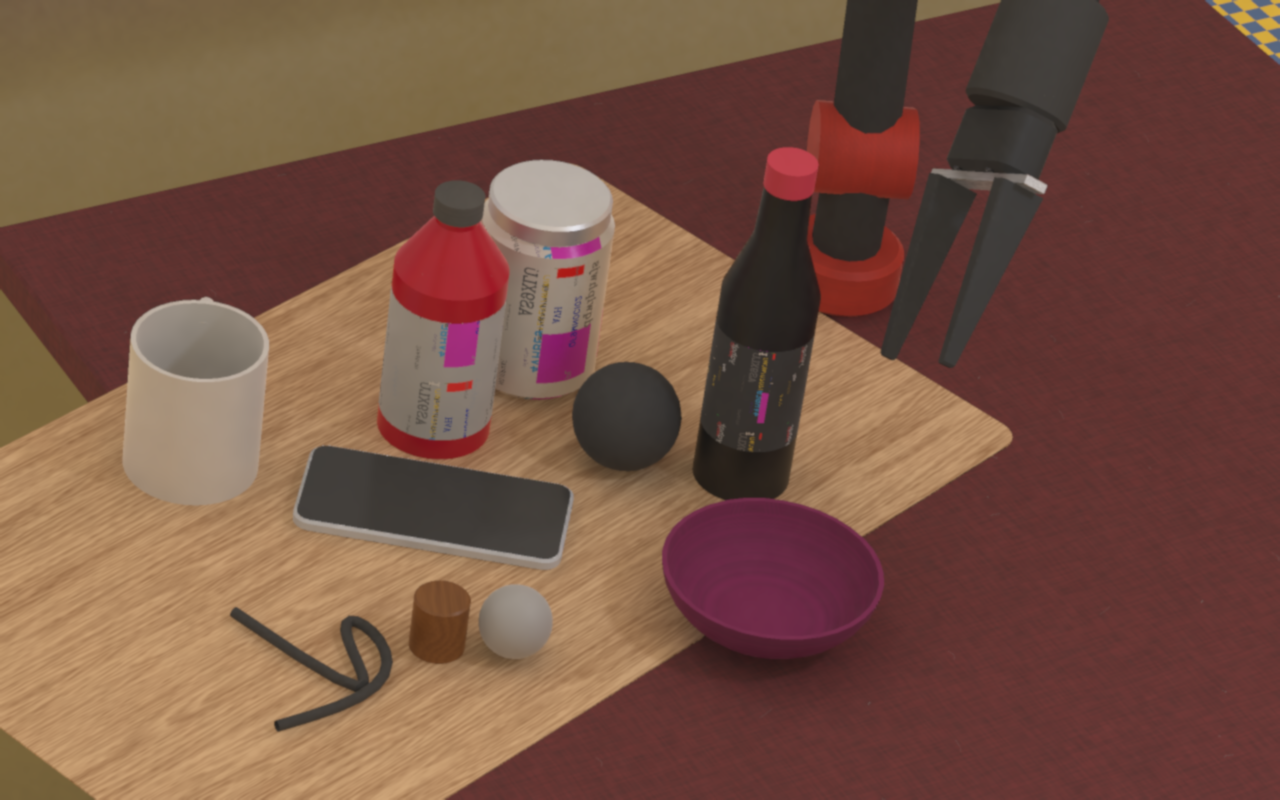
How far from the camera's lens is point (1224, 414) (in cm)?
299.2

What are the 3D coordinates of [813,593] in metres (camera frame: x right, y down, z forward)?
(0.103, 0.115, 2.785)

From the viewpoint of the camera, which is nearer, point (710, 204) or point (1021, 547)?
point (1021, 547)

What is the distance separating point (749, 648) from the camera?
8.871 ft

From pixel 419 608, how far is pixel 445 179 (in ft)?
1.620

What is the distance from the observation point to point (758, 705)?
8.881 feet

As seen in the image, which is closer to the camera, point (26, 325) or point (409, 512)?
point (409, 512)

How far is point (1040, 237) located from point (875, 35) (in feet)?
0.836

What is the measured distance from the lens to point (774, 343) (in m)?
2.784

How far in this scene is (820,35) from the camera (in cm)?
349.8

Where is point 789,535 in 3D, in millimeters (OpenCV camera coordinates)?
(89, 81, 2800)

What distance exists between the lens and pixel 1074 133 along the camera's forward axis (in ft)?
10.619

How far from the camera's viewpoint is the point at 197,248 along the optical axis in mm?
3003

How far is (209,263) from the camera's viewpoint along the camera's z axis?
9.815ft

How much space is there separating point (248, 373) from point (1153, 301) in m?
0.659

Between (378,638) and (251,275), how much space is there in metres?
0.370

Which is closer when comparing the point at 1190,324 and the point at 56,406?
the point at 1190,324
